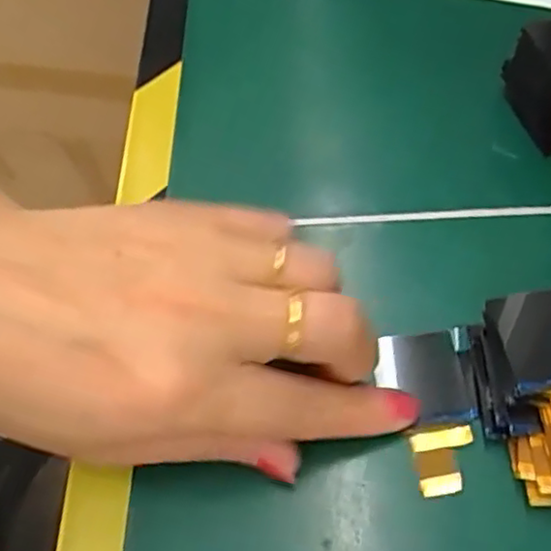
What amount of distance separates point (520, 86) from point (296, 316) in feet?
0.542

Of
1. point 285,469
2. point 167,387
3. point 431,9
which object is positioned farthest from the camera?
point 431,9

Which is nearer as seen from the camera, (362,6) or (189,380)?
(189,380)

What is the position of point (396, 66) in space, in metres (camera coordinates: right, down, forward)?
(0.071, -0.122, 0.372)

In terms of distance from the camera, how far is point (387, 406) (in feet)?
0.650

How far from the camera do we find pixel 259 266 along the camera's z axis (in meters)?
0.181

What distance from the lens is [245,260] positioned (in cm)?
18.1

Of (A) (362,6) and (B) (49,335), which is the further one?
(A) (362,6)

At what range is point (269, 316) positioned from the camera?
0.174m

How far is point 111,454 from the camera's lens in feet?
0.589

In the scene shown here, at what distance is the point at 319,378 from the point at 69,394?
69mm

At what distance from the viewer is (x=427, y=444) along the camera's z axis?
201mm

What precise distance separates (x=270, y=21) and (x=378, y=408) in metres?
0.244

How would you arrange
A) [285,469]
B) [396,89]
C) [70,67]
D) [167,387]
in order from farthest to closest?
[70,67] → [396,89] → [285,469] → [167,387]

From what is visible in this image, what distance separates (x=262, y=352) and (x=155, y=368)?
0.097ft

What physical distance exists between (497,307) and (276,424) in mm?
81

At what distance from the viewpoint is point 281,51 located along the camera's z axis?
0.377 metres

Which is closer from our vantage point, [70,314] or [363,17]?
[70,314]

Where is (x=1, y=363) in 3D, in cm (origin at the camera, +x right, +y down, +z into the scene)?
(-6.7, 2.2, 16.9)

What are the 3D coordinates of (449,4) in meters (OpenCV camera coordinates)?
(0.090, -0.140, 0.326)

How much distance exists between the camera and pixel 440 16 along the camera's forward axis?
333 millimetres

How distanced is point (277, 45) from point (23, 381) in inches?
10.57

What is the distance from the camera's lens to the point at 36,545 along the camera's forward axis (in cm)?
36.1
